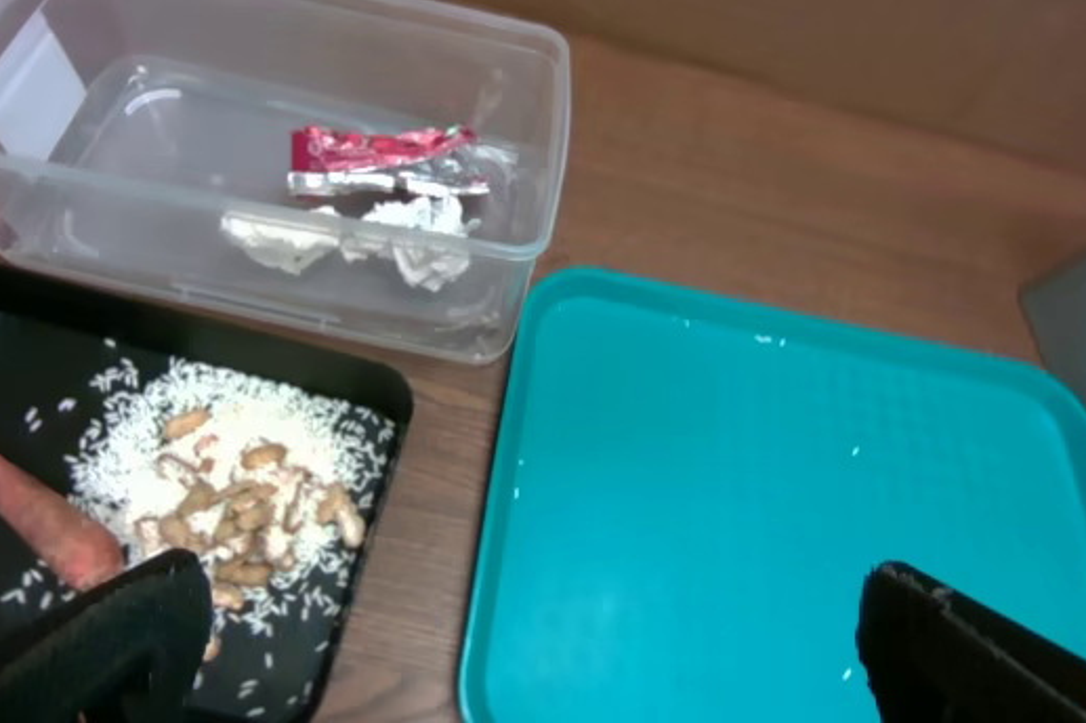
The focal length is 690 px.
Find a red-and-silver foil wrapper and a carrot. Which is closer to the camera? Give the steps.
Red-and-silver foil wrapper: at (421, 162), depth ≈ 44.4 cm
Carrot: at (70, 541), depth ≈ 30.8 cm
Depths: 30.8 < 44.4
Closer to the camera: carrot
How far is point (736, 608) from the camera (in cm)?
38.0
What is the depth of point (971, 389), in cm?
48.9
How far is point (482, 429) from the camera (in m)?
0.406
